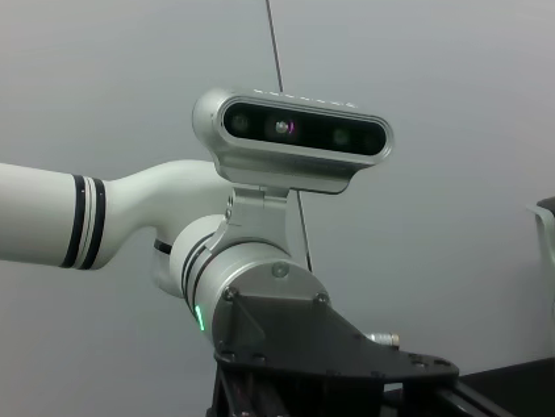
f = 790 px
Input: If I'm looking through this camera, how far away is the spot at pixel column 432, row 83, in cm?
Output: around 78.0 cm
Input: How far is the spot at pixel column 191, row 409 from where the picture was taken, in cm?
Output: around 78.6 cm
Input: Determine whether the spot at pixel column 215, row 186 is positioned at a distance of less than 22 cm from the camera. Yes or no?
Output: no
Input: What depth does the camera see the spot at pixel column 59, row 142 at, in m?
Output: around 0.739 m
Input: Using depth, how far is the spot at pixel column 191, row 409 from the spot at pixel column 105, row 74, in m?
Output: around 0.335 m
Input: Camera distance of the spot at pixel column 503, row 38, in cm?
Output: around 78.3 cm
